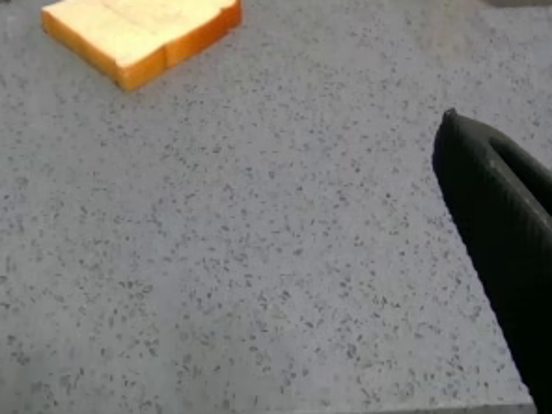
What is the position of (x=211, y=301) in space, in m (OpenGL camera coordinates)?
(-0.033, -0.046, -0.302)

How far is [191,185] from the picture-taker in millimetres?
350

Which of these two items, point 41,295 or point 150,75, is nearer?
point 41,295

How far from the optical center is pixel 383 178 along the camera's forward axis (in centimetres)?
36.8

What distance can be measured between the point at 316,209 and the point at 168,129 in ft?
0.353

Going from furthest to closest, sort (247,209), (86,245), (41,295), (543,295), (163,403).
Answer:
(247,209) → (86,245) → (41,295) → (163,403) → (543,295)

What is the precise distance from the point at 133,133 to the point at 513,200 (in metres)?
0.305

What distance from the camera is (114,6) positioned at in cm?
43.2

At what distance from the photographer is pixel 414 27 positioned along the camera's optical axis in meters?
0.476

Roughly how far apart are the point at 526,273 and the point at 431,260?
9.35 inches

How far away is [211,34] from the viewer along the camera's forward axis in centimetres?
43.7

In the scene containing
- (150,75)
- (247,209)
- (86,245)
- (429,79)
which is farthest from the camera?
(429,79)

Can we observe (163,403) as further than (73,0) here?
No

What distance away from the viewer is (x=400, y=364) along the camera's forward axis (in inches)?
11.49

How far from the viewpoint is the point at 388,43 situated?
46.0 centimetres

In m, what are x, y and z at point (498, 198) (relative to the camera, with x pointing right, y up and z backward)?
(0.035, 0.002, -0.106)

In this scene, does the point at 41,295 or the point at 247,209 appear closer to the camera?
the point at 41,295

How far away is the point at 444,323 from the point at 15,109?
0.289 m

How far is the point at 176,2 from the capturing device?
44.1 cm

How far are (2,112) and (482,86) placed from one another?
0.324 metres

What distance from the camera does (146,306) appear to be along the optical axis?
29.5cm

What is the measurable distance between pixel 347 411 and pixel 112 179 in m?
0.177

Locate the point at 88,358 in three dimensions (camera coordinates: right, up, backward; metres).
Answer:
(-0.087, -0.071, -0.274)
